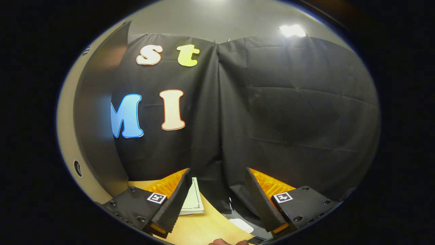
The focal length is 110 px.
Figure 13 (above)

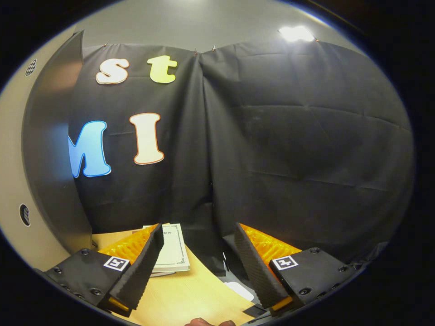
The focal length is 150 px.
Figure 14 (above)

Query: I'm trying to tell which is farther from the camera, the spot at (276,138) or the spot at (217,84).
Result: The spot at (217,84).
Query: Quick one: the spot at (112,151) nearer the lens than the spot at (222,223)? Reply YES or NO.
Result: YES.
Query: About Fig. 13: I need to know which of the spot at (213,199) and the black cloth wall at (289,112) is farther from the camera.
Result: The spot at (213,199).
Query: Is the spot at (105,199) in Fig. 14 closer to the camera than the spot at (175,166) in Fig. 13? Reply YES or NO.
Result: YES.
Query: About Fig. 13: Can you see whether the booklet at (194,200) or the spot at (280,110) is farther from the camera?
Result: The spot at (280,110).
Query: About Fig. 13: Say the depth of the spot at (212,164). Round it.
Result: Roughly 79 centimetres.
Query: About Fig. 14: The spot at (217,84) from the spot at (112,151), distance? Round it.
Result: Roughly 74 centimetres.
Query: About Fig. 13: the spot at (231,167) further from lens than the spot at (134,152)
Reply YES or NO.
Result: YES.
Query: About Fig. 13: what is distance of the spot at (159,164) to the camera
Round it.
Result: Roughly 64 centimetres.
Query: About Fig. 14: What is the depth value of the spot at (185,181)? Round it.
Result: Roughly 80 centimetres.
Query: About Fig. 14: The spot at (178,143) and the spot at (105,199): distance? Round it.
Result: Roughly 54 centimetres.
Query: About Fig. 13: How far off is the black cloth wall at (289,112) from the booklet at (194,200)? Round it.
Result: Roughly 69 centimetres.
